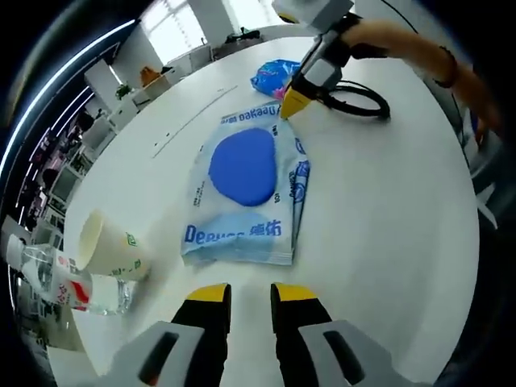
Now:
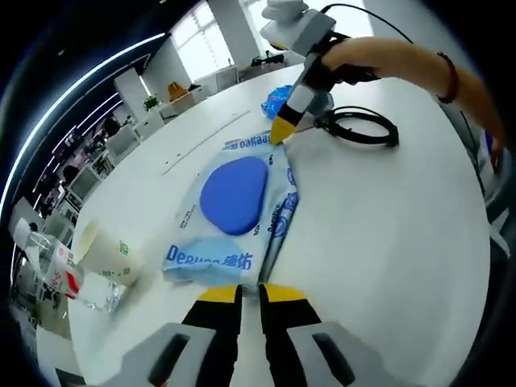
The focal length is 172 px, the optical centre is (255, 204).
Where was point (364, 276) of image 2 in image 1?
[378, 231]
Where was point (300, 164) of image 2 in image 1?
[304, 135]
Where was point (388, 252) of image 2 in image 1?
[394, 211]
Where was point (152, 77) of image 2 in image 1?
[123, 66]
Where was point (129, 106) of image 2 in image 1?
[101, 97]
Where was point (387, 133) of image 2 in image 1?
[378, 106]
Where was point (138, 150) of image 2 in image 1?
[118, 138]
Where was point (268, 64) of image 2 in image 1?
[243, 40]
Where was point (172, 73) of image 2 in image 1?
[143, 59]
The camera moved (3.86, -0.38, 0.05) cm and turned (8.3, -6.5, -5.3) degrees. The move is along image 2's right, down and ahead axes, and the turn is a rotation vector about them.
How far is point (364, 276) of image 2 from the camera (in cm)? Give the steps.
In image 1: (378, 231)
Lens distortion: too large to triangulate
Depth ≈ 11.0 cm
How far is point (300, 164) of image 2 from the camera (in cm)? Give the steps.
In image 1: (304, 135)
Lens distortion: too large to triangulate
Depth ≈ 21.8 cm
